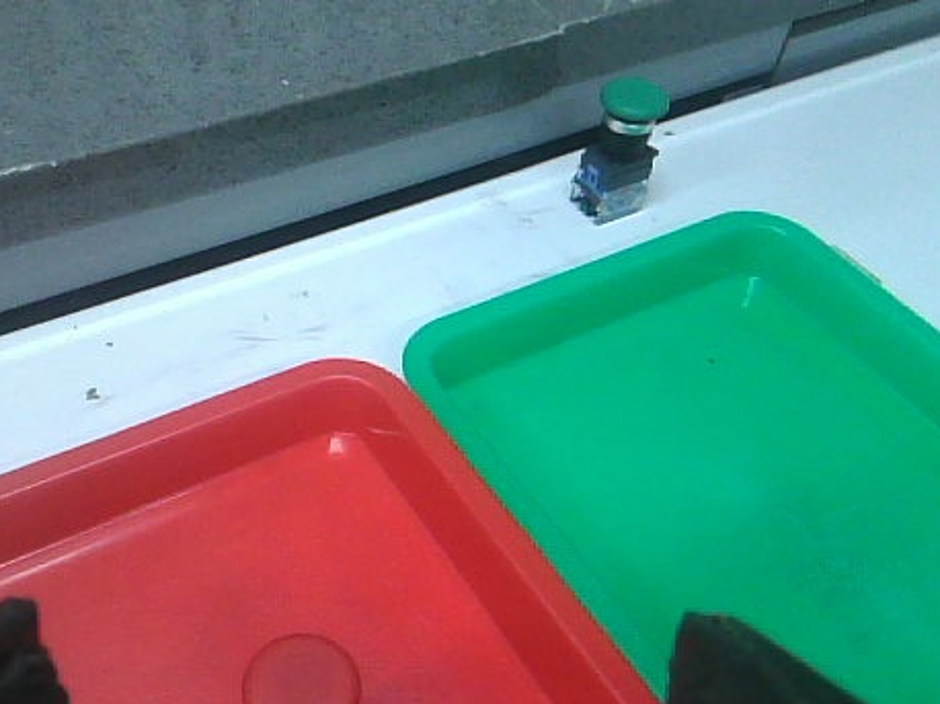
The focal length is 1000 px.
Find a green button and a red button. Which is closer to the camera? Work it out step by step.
Green button: at (629, 97), depth ≈ 57.6 cm
Red button: at (300, 682), depth ≈ 32.1 cm
Depths: 32.1 < 57.6
Closer: red button
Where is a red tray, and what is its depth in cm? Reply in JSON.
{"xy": [304, 501], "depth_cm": 46.0}
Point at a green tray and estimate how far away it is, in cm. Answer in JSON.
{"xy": [711, 415], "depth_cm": 50.1}
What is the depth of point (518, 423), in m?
0.495
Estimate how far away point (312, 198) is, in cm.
57.1
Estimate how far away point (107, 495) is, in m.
0.441
